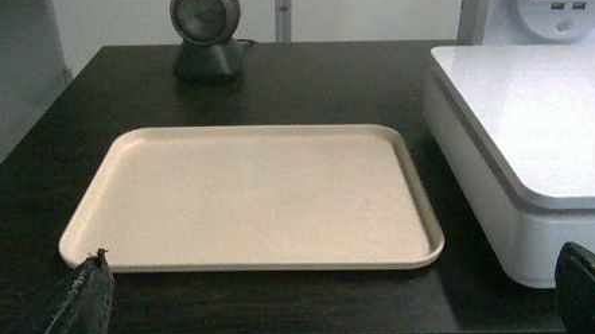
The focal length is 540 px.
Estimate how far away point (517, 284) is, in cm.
39.3
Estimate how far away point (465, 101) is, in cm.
45.9
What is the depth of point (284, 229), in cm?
45.2
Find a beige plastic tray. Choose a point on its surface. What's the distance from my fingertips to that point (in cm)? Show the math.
Where the fingertips would meet: at (329, 278), depth ~ 10.0 cm
Beige plastic tray: at (213, 197), depth ~ 49.8 cm
Ahead = object depth - fingertip depth = 49.8 - 10.0 = 39.8 cm
Right of the fingertips ~ -7.2 cm
Down from the fingertips ~ 1.5 cm
Straight-line distance = sqrt(ahead**2 + right**2 + down**2) = sqrt(39.8**2 + (-7.2)**2 + 1.5**2) = 40.5 cm
